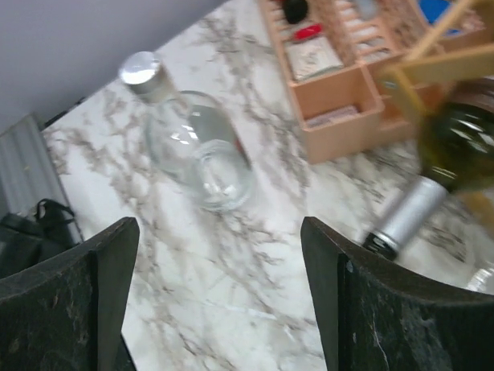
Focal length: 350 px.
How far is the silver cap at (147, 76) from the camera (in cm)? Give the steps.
Actual size ≈ 3.7 cm
Opposite edges: (128, 57), (162, 91)
Apparent size = √((162 - 128)² + (91 - 57)²) = 48 px
Distance from the camera = focal length × actual size / apparent size = 350 × 3.7 / 48 = 27.0 cm
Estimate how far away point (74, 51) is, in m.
0.571
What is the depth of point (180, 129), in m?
0.325
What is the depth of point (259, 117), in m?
0.499
